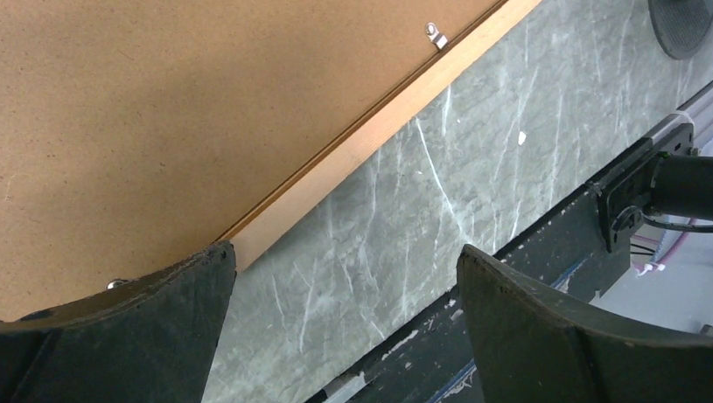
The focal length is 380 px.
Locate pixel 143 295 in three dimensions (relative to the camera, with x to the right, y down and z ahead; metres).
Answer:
(-0.051, 0.022, 0.090)

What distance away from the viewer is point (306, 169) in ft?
0.58

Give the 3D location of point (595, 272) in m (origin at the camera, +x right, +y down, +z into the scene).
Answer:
(0.236, 0.070, 0.366)

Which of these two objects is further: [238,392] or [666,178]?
[666,178]

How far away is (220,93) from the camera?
0.514 feet

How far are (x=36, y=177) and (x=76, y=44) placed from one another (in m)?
0.05

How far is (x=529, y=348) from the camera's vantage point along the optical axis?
0.277 ft

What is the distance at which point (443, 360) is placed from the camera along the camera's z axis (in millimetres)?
270

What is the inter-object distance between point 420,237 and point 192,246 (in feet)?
0.45

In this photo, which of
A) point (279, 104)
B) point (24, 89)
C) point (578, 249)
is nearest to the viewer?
point (24, 89)

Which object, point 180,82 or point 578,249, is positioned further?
point 578,249

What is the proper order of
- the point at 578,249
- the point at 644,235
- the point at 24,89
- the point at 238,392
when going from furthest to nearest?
the point at 644,235 > the point at 578,249 > the point at 238,392 > the point at 24,89

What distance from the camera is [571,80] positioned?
0.30m

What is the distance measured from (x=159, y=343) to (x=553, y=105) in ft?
1.01

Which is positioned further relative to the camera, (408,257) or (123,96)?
(408,257)

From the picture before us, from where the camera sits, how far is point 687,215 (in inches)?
14.35

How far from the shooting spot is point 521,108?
27.6 cm

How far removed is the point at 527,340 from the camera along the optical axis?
0.279 ft

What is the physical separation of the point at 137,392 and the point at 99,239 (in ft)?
0.27

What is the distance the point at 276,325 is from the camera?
19.7cm

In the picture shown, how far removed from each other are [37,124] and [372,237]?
0.16m

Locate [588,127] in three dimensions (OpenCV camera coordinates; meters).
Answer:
(0.205, -0.066, 0.329)

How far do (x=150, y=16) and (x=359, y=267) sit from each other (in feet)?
0.51
